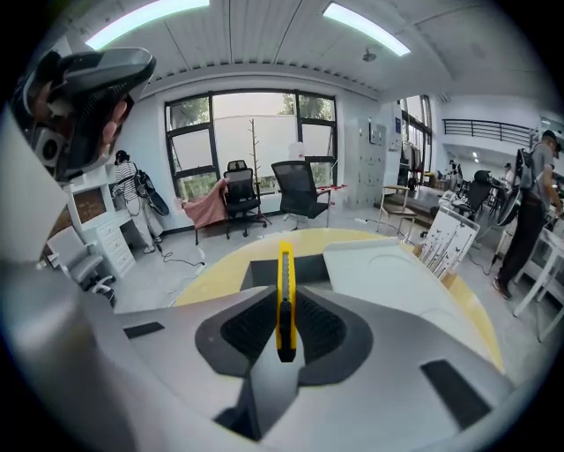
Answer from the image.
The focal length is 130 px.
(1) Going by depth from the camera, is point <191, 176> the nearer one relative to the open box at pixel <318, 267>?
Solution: No.
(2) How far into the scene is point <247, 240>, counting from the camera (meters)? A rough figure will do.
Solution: 1.85 m.
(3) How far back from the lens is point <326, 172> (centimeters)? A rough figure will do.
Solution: 309 cm.
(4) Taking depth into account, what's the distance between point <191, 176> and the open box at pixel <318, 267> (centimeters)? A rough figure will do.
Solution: 301 cm.
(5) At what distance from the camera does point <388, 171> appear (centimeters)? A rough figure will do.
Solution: 252 cm.
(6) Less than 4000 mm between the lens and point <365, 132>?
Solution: Yes.
